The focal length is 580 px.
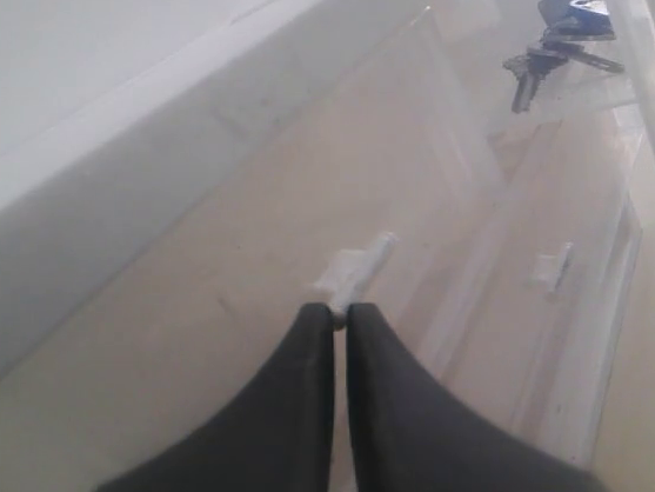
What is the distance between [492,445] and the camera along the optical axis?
0.064 metres

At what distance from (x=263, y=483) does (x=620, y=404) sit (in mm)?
294

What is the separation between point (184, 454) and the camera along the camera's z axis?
66 millimetres

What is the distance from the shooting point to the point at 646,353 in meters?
0.315

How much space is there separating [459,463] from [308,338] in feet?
0.137

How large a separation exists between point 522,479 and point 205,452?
0.109 feet

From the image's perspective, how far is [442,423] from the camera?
0.231 feet

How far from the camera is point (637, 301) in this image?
34.4cm

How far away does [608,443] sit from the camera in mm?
287

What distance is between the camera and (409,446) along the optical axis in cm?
6.5

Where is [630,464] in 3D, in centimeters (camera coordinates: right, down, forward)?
(14.0, 10.0, 27.4)

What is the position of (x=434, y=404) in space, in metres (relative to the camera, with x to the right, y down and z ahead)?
(0.014, 0.020, 0.076)

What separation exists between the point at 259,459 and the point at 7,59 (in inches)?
12.42

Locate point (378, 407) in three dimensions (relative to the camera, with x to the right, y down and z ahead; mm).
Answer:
(7, 21, 76)

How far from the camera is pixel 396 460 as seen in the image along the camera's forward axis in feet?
0.201

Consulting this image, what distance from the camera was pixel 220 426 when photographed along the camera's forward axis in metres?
0.073
